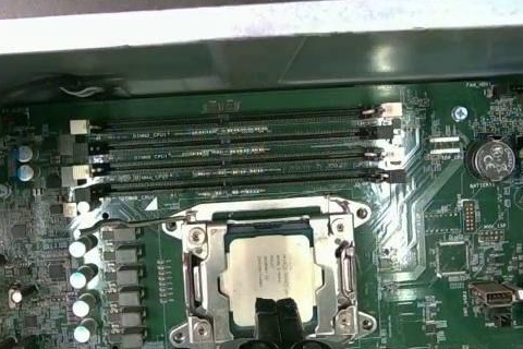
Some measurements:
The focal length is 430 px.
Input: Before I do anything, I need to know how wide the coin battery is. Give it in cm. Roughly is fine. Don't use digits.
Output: Two centimetres.
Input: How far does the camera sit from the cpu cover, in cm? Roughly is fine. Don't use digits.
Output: Twenty-one centimetres.
